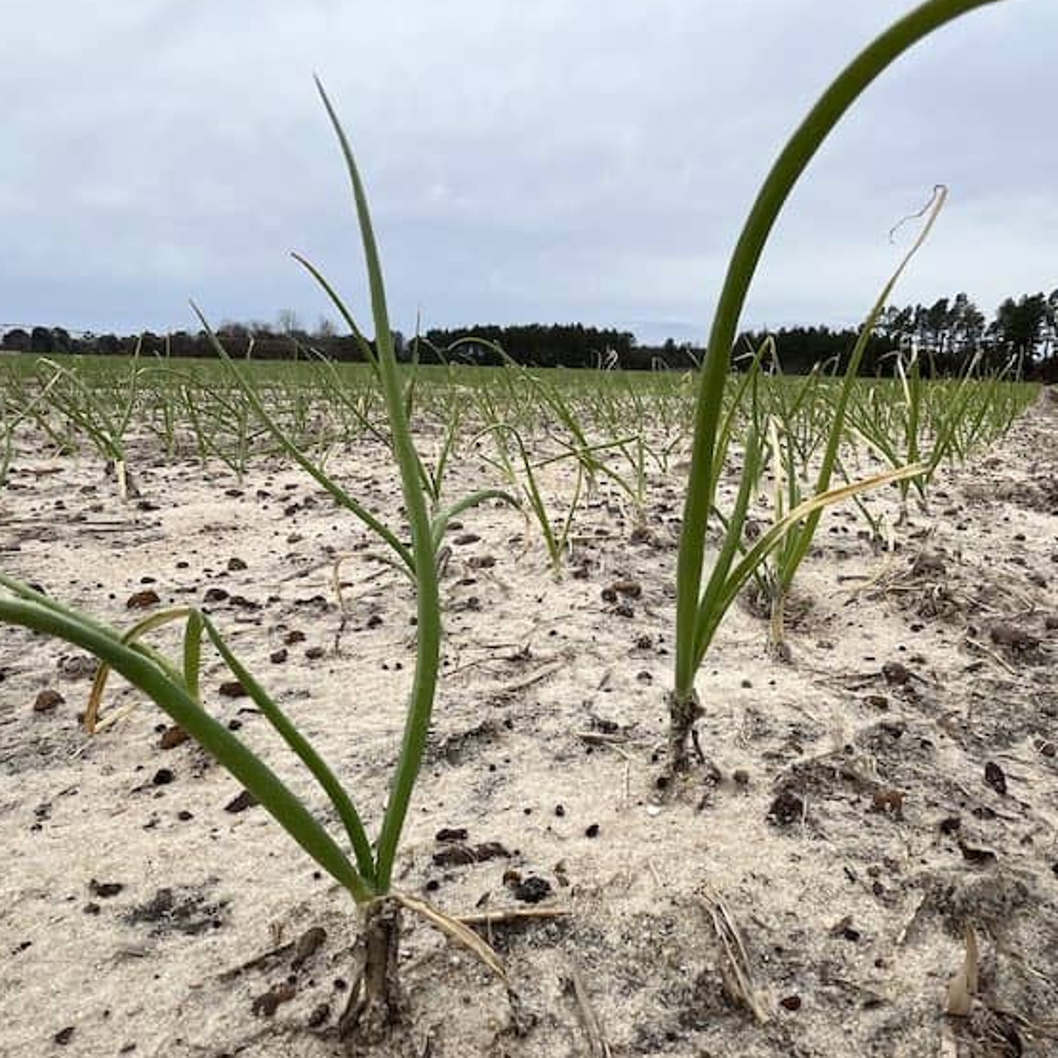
- the surface at (130, 1045) depth: 0.189 m
- the plant base at pixel (376, 975) camera distance: 0.187 m
- direct distance the surface at (172, 1032)–the plant base at pixel (376, 975): 0.043 m
